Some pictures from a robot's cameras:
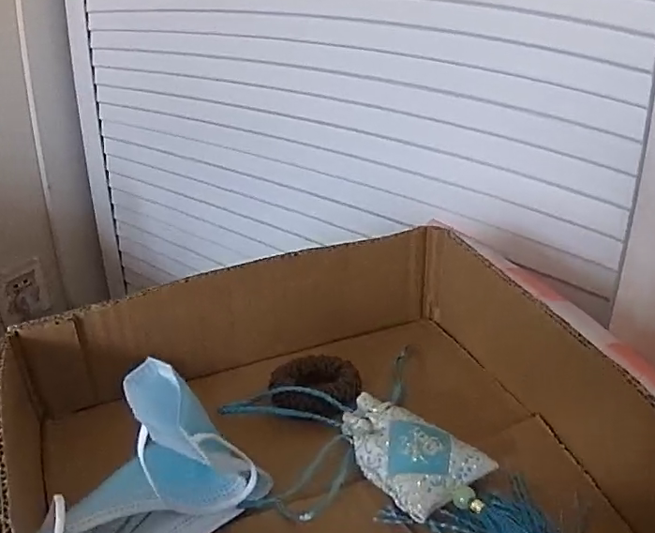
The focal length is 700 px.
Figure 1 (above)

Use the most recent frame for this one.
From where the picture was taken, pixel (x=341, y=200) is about 66 centimetres away.
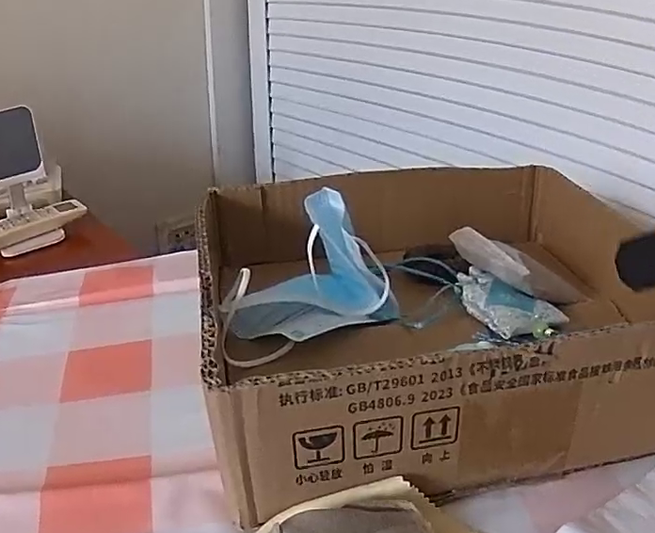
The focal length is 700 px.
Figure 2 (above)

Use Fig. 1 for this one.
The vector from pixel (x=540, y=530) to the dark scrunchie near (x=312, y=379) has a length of 15 centimetres.
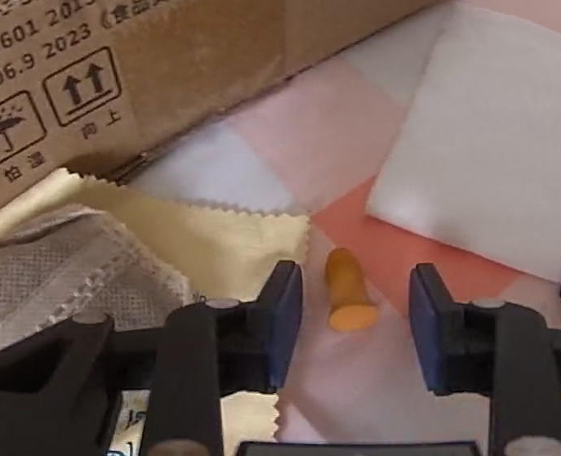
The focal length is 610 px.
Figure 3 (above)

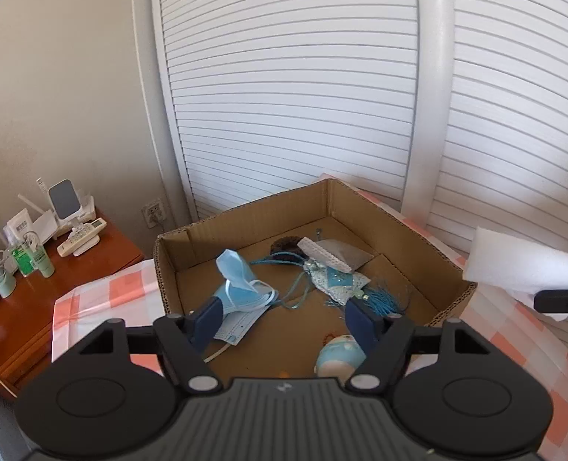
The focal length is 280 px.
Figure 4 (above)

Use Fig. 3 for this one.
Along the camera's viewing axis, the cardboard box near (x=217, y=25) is 17 centimetres out.
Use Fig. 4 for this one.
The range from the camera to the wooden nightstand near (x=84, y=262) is 47 centimetres.
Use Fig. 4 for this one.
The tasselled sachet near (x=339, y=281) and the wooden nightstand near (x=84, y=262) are 51 centimetres apart.
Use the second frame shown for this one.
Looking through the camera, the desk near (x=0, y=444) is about 34 centimetres away.
